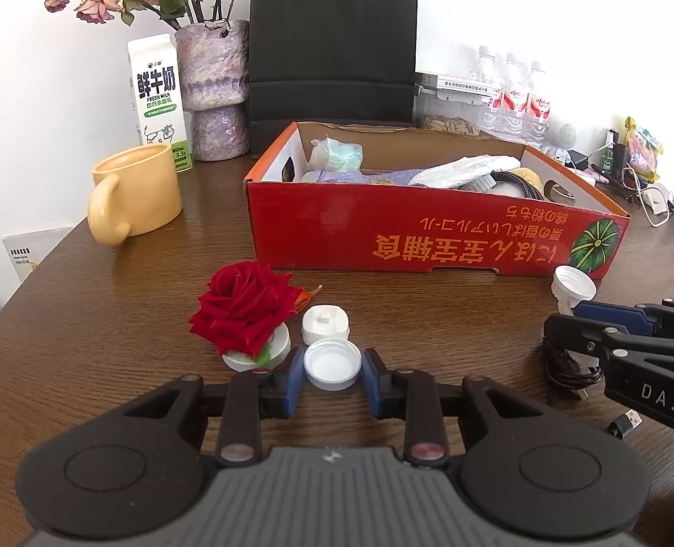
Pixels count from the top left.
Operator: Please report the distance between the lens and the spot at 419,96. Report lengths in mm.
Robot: 451 mm
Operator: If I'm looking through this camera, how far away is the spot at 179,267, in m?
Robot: 0.248 m
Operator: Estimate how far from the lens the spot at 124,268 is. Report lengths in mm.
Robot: 246 mm
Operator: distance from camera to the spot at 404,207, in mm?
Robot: 207 mm
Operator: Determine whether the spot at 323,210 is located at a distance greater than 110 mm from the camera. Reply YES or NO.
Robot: YES
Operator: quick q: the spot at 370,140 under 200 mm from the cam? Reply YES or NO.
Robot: NO
